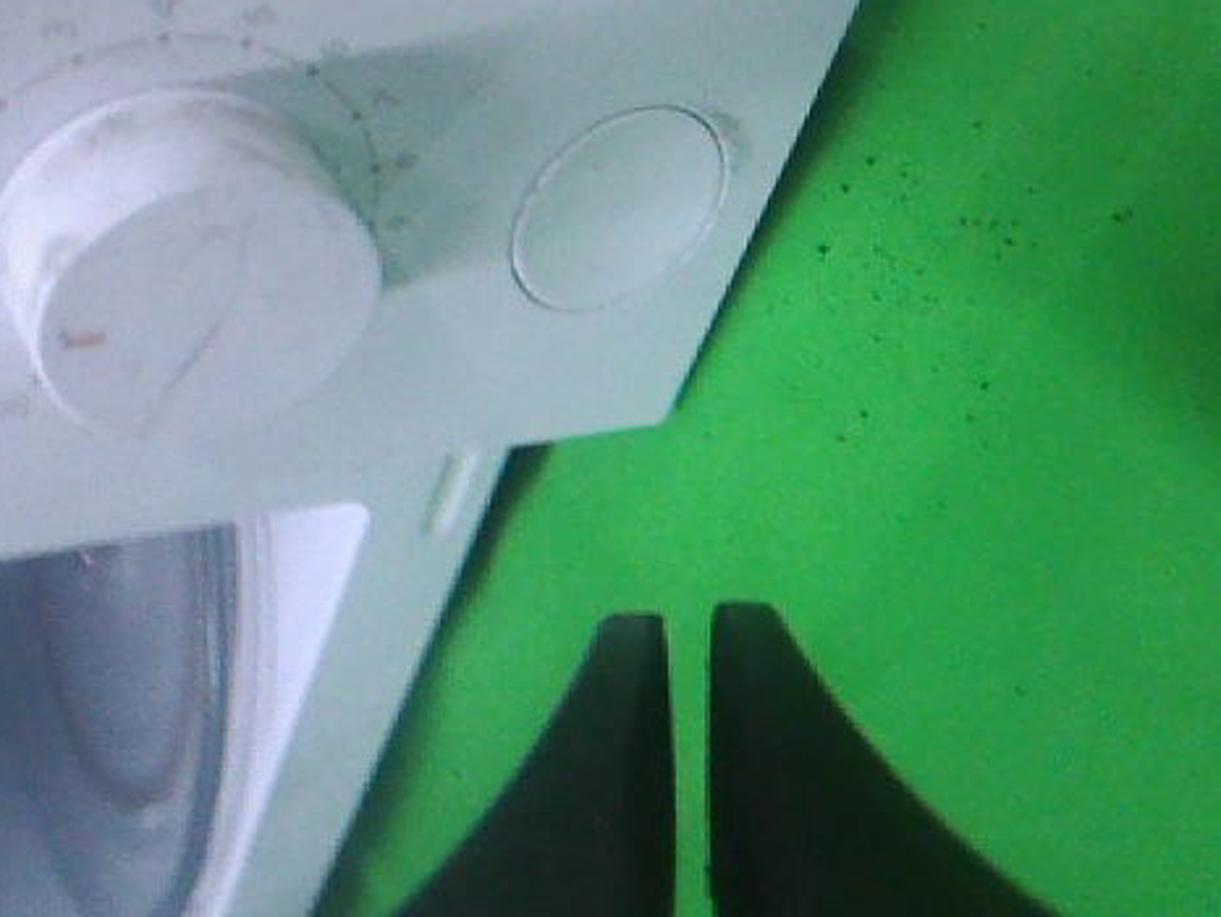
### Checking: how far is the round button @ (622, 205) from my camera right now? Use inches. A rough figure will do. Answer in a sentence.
Along the camera's viewing axis, the round button @ (622, 205) is 7 in out.

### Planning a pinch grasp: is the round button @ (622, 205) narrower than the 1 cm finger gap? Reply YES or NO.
NO

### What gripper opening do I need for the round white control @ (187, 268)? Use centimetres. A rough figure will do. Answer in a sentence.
The real-world width of the round white control @ (187, 268) is close to 3 cm.

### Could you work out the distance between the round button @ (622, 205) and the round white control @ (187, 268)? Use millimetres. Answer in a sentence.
The direct distance between the round button @ (622, 205) and the round white control @ (187, 268) works out to 65 mm.

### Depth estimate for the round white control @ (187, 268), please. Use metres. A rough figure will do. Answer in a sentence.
The distance between the lens and the round white control @ (187, 268) is 0.13 m.

